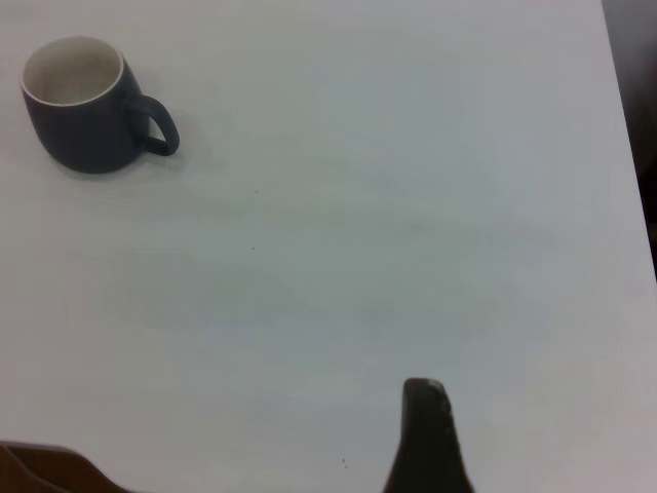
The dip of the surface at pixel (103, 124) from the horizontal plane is 89°.
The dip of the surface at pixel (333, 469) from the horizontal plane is 0°.
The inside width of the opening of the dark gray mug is 77 millimetres.
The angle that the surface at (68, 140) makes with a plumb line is 1°.
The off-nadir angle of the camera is 29°.
